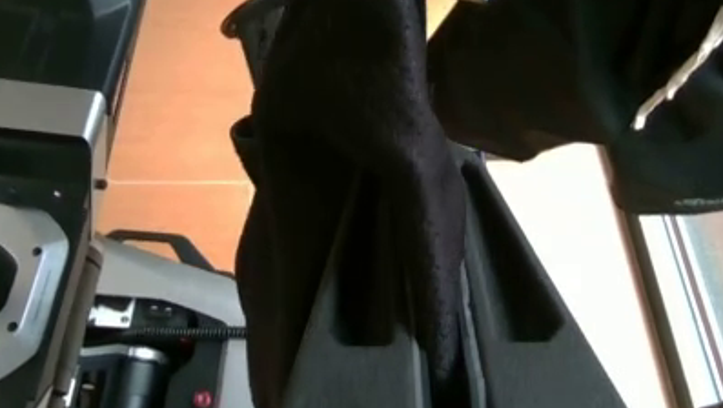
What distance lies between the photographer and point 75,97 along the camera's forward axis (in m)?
0.522

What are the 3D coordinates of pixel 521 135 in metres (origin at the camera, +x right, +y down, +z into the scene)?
(0.223, -0.095, 0.811)

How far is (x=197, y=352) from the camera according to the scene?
3.415ft

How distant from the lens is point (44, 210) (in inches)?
19.75

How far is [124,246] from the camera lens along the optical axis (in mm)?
1089

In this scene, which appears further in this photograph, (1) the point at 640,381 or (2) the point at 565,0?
(1) the point at 640,381

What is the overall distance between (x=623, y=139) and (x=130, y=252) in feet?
2.777

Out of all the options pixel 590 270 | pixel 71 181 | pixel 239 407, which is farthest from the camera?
pixel 590 270

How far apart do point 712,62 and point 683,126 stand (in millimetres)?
84

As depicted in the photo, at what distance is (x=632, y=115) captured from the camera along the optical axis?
65.9cm

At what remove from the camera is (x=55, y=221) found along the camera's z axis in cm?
50.0

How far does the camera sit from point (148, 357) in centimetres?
103.8

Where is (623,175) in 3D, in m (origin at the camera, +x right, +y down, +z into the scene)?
(0.322, -0.035, 0.714)

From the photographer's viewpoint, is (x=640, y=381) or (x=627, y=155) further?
(x=640, y=381)

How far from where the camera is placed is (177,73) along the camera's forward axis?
153.8cm

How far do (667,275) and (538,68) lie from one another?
0.901 m

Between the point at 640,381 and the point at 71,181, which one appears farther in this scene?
the point at 640,381

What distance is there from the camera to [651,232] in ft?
4.583

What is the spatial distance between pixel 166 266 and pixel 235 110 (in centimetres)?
54.6

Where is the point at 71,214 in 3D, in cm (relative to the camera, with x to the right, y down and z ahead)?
(-24.6, 0.8, 50.7)

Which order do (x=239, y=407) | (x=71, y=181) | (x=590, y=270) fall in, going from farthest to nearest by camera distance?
1. (x=590, y=270)
2. (x=239, y=407)
3. (x=71, y=181)

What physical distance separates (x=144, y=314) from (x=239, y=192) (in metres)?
0.419

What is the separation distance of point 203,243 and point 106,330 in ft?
1.126
